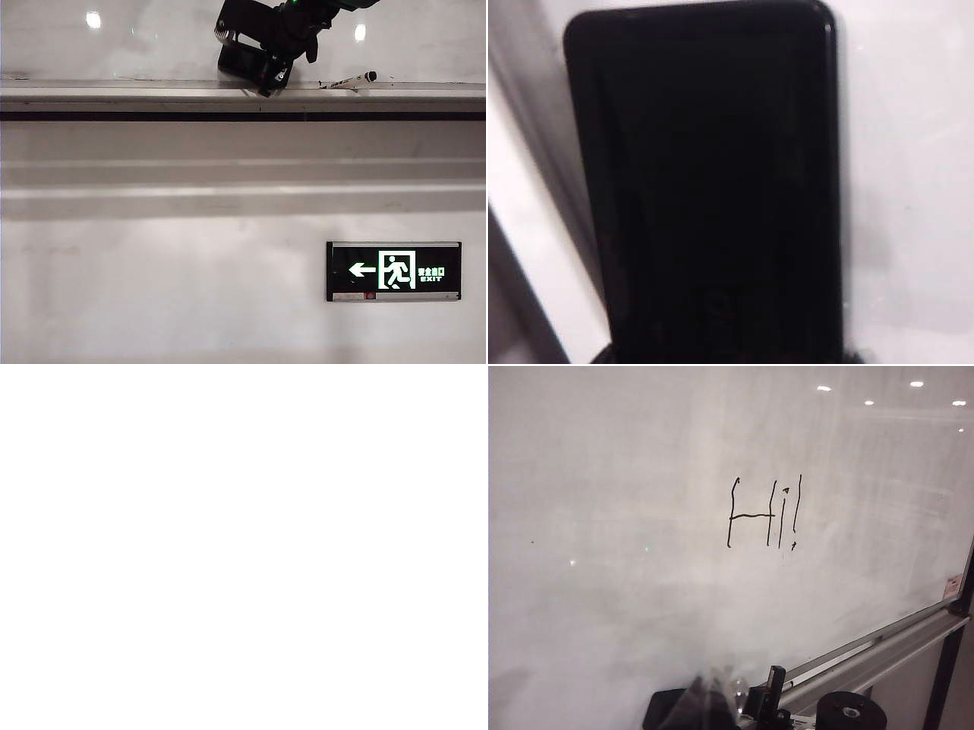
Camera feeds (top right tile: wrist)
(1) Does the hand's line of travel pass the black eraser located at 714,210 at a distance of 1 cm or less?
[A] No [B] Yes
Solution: A
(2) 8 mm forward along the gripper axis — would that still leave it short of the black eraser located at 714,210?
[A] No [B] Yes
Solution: B
